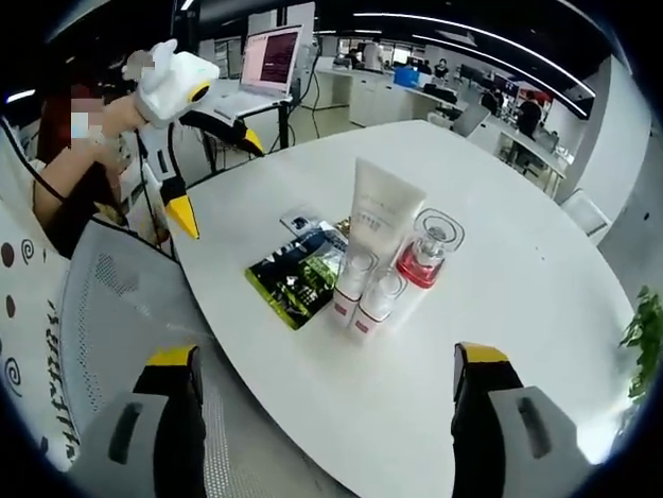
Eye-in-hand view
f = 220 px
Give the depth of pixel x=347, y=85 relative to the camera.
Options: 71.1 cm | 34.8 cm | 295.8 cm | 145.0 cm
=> 295.8 cm
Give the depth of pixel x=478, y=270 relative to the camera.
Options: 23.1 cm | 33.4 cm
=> 33.4 cm
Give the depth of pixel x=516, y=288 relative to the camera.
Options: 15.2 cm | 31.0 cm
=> 31.0 cm
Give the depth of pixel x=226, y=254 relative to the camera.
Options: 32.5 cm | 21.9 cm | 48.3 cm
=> 32.5 cm
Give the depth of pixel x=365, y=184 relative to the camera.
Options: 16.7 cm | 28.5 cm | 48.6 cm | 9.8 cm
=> 16.7 cm
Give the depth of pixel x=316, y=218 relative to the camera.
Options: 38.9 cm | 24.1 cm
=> 38.9 cm
